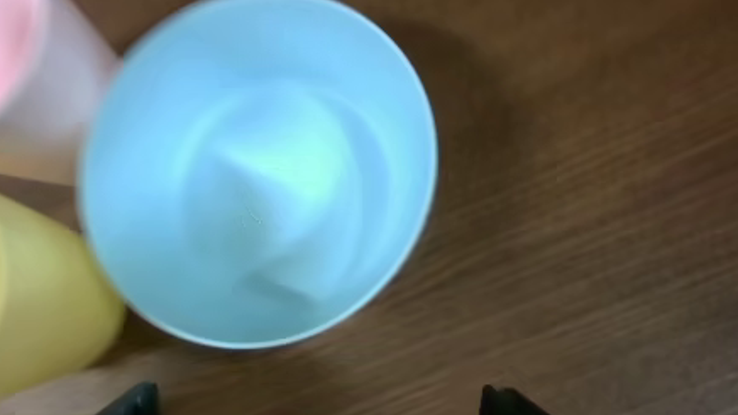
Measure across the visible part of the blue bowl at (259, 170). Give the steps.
Physical size ≈ 11.9 cm
Edges: (177, 336), (342, 6)
Apparent size = √((342 − 177)² + (336 − 6)²) = 369 px
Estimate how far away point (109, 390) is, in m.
0.22
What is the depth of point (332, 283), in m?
0.21
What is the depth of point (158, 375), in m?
0.21
